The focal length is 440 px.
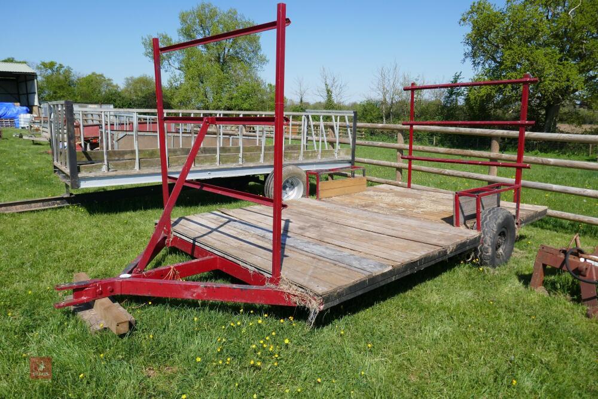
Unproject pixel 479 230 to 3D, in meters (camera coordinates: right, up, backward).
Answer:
(2.05, -0.35, -5.01)

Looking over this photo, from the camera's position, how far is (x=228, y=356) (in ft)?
10.3

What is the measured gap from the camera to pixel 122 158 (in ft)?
22.4

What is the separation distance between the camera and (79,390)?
8.94 ft

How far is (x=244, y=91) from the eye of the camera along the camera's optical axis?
45.7 m

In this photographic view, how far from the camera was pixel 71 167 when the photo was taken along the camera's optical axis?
6.16 meters

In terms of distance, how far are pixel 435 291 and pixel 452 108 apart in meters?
35.2

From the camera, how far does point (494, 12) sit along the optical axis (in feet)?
103

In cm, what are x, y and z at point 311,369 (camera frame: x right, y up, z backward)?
(9, -117, -303)

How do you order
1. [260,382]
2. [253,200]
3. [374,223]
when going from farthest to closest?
[374,223] → [253,200] → [260,382]

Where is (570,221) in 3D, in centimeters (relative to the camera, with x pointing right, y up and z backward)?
(458, -37, -742)

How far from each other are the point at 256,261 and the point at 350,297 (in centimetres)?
92

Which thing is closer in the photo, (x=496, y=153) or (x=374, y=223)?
(x=374, y=223)

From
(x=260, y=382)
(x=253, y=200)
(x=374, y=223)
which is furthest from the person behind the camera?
(x=374, y=223)

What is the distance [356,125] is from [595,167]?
4279 millimetres

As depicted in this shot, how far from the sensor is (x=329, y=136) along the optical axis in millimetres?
11102

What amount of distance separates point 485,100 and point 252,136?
26.2 metres

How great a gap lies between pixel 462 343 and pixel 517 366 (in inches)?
16.1

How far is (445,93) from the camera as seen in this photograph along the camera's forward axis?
38.1 m

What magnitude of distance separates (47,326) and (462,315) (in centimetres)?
346

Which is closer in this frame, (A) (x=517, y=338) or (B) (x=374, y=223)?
(A) (x=517, y=338)

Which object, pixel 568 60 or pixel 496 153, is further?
pixel 568 60

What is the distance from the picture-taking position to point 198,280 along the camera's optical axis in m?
4.65
